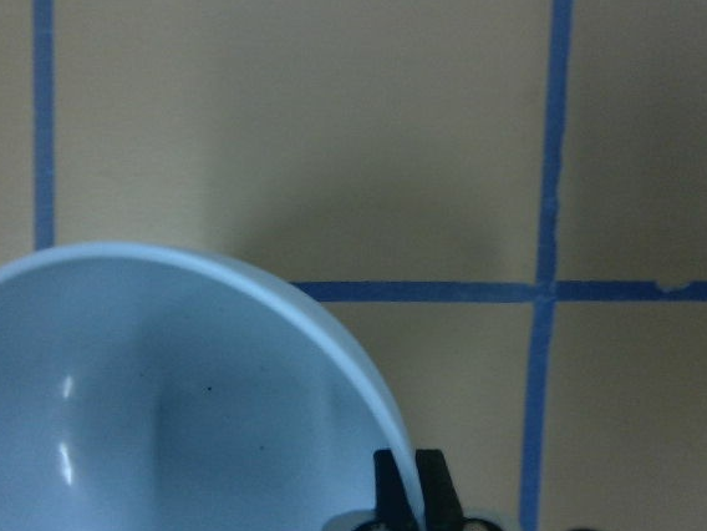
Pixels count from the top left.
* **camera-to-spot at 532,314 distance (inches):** 10.9
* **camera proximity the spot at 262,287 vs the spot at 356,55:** spot at 262,287
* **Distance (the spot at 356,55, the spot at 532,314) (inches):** 5.8
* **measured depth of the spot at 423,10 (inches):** 10.6
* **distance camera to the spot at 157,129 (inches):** 10.7
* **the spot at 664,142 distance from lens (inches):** 10.6
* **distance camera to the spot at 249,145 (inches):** 10.7
